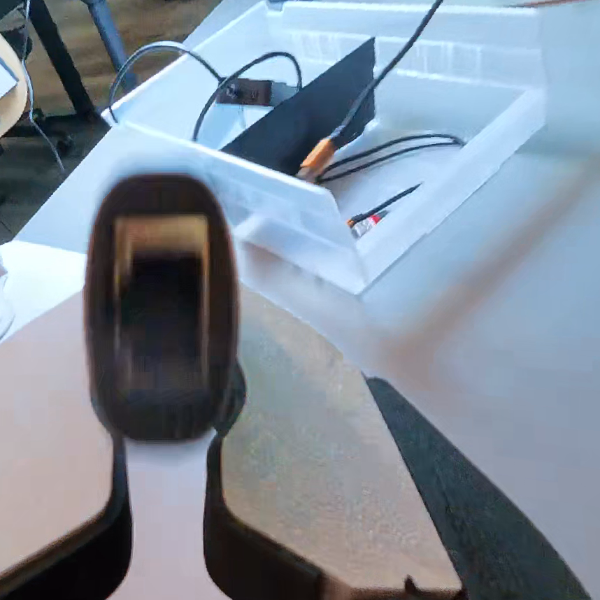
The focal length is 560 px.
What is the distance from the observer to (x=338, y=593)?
0.065 metres

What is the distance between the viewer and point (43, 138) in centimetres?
246.0

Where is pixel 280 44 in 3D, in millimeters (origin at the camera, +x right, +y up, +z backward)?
(-32, 263, -608)

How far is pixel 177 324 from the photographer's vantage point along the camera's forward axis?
0.199ft

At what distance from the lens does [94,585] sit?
6.8 centimetres

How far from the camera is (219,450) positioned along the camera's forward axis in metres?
0.080

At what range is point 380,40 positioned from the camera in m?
0.525

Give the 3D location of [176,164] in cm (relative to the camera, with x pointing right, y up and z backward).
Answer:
(-11.3, 11.5, -47.9)

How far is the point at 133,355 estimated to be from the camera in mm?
59

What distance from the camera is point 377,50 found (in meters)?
0.532

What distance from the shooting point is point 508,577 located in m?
0.071

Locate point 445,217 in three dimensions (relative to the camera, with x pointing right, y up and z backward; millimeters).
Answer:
(95, 58, -452)
